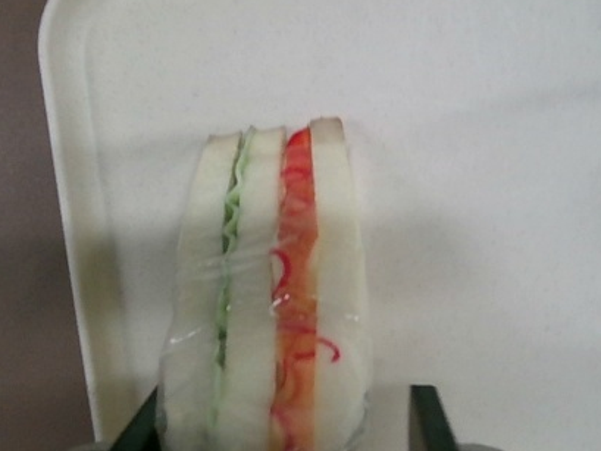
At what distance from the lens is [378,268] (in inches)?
7.94

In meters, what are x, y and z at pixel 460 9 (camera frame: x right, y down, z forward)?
(0.055, -0.074, 0.191)

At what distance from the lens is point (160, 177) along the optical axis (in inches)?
8.02

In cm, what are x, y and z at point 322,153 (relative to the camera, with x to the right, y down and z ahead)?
(0.7, -2.4, 18.7)

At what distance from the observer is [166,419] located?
0.438 ft

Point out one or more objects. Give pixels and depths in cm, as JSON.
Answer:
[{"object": "sandwich", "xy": [266, 350], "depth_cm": 14.0}]

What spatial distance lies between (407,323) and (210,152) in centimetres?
9.2

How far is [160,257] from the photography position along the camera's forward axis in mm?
207

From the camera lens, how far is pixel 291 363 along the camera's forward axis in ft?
0.449

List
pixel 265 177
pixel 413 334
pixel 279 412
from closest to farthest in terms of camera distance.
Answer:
1. pixel 279 412
2. pixel 265 177
3. pixel 413 334

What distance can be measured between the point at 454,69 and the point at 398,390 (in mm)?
116

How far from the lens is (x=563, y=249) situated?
196mm

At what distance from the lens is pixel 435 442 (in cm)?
12.4

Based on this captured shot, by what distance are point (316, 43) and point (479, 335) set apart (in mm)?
118

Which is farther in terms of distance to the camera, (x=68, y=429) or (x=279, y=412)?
(x=68, y=429)

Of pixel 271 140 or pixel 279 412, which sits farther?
pixel 271 140

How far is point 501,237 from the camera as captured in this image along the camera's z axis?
0.647ft

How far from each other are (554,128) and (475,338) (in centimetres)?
7.9
